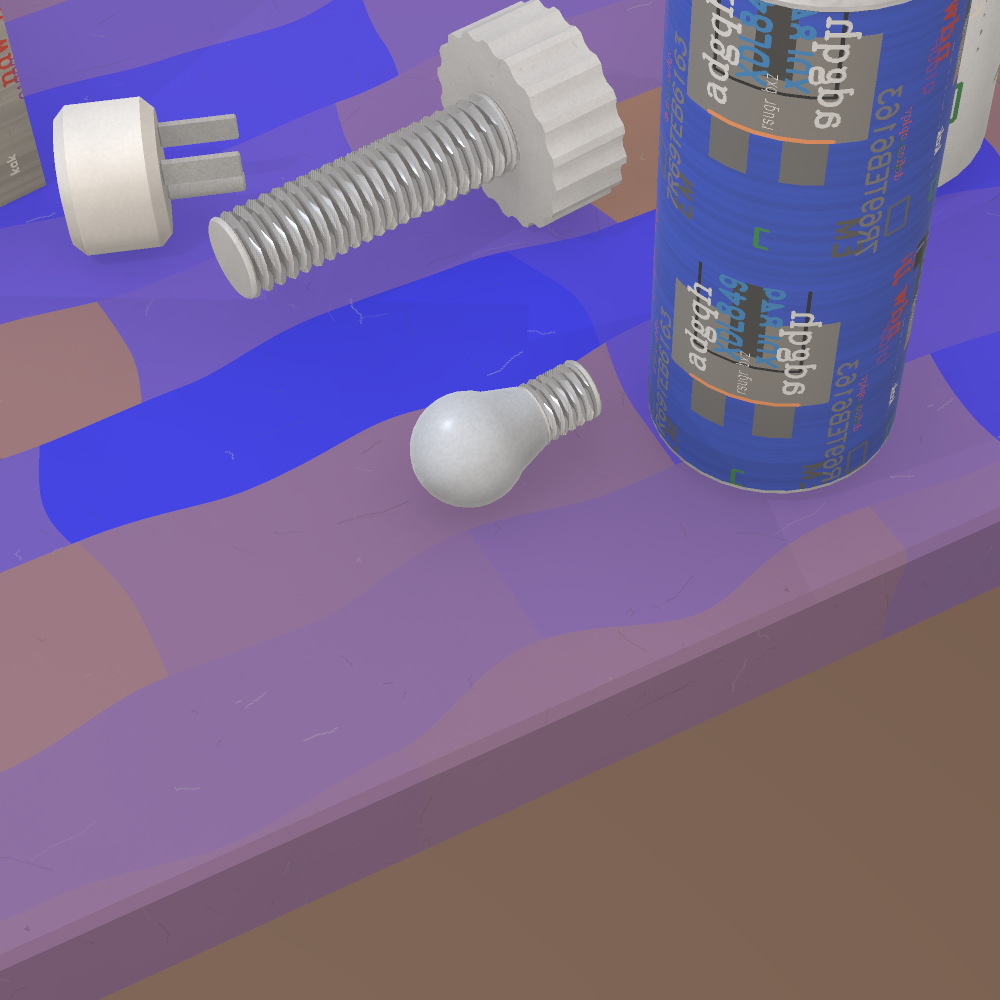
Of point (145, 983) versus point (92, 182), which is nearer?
point (92, 182)

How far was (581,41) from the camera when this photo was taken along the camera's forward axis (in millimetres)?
471

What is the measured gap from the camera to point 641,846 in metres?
1.10

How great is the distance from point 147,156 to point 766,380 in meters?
0.15

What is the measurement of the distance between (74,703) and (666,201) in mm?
151

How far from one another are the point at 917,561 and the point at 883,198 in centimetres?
9.1

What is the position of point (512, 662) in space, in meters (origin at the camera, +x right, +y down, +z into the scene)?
(0.002, 0.032, 0.425)

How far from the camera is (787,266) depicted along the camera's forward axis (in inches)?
15.46

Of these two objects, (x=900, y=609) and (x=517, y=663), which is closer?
(x=517, y=663)

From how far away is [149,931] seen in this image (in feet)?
1.32

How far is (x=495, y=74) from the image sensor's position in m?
0.47

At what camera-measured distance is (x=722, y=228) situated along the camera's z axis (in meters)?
0.39

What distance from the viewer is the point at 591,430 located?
18.18 inches

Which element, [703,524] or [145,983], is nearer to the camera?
[703,524]

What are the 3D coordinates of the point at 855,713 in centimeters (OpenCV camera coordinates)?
(19.1, 11.5, 115.1)

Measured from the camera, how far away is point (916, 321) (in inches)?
18.87

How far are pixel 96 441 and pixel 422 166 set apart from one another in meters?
0.09
